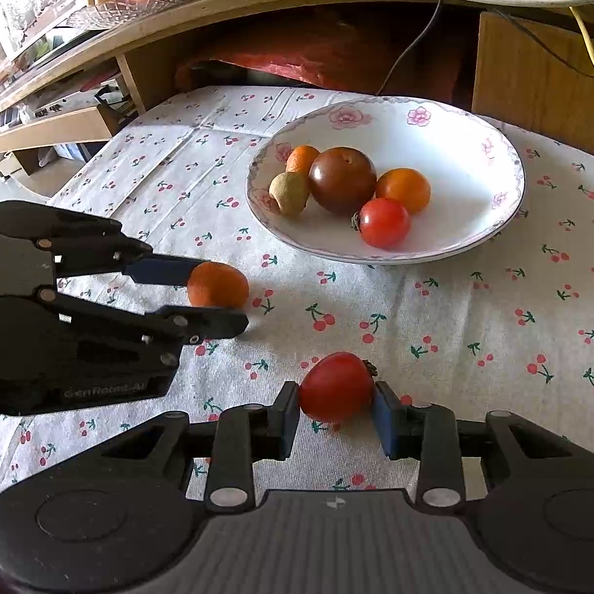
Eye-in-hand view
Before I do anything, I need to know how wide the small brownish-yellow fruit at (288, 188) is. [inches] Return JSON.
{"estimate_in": 0.9}
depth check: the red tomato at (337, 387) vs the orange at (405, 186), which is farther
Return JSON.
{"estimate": "orange"}
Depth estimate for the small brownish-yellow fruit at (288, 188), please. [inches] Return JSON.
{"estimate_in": 8.2}
